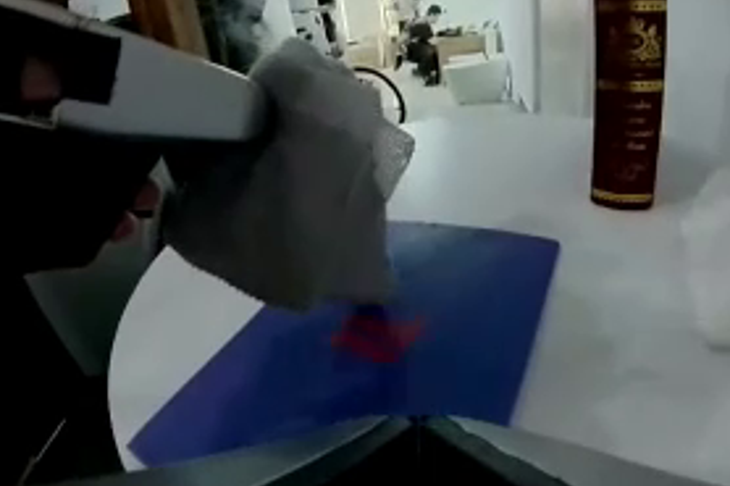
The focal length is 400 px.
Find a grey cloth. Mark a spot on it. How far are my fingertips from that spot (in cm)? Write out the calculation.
Where the fingertips would meet: pixel (395, 415), depth ≈ 10.7 cm
Grey cloth: pixel (284, 219), depth ≈ 14.5 cm
Forward = object depth - fingertip depth = 14.5 - 10.7 = 3.8 cm
Right of the fingertips ≈ -4.4 cm
Down from the fingertips ≈ -5.6 cm
Total distance = sqrt(forward^2 + right^2 + down^2) = sqrt(3.8^2 + (-4.4)^2 + (-5.6)^2) = 8.1 cm
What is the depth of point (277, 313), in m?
0.220
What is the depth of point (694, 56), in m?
0.460
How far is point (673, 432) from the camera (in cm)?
13.0
